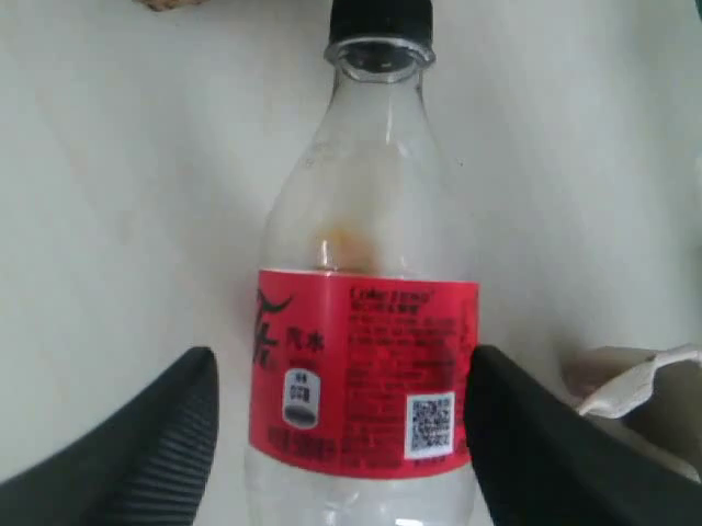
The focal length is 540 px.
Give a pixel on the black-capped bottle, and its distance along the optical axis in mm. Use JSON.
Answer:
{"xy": [362, 219], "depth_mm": 137}

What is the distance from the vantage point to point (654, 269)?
21.6 cm

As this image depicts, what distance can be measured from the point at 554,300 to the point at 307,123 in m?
0.113

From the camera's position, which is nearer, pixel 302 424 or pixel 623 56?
pixel 302 424

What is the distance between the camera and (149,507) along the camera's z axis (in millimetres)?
79

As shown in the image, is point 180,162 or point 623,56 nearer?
point 180,162

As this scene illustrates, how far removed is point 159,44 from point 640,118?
0.182 meters

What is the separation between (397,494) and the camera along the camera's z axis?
5.00 inches

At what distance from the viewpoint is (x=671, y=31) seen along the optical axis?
0.222m

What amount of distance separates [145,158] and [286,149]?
0.149 ft

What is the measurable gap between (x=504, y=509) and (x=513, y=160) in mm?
136

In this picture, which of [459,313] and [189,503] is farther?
[459,313]

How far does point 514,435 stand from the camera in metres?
0.093

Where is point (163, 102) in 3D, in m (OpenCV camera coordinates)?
(-0.060, -0.045, 0.175)

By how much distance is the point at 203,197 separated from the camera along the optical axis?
0.581ft

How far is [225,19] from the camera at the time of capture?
0.181 metres

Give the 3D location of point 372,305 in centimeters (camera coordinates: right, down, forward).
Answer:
(0.5, 1.5, 12.7)

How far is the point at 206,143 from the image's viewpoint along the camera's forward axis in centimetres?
17.8
